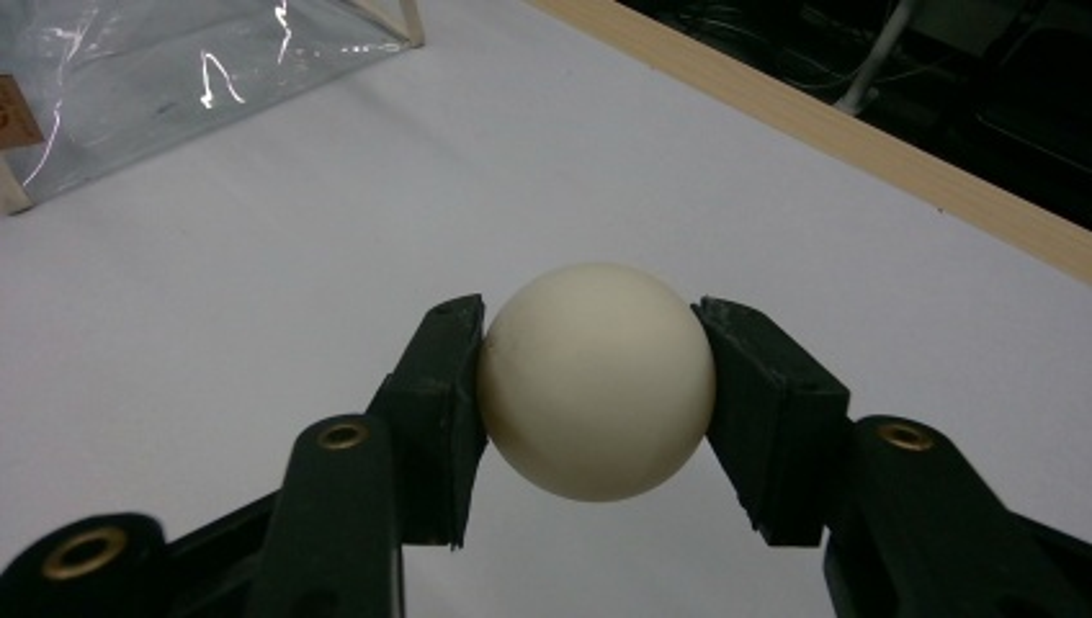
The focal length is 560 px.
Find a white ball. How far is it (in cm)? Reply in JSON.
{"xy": [596, 384], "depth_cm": 7.9}
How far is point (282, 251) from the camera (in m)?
0.263
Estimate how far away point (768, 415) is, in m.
0.073
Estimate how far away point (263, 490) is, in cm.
19.6
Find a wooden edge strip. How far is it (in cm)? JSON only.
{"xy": [740, 86], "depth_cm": 42.0}
